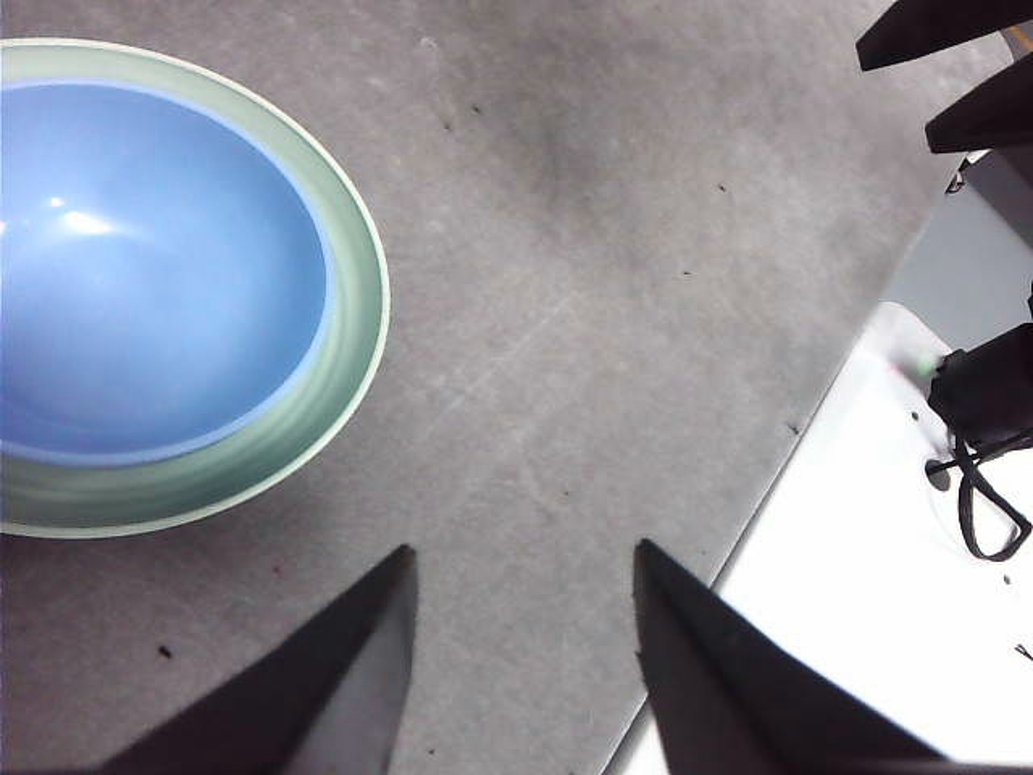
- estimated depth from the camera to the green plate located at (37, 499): 214 millimeters.
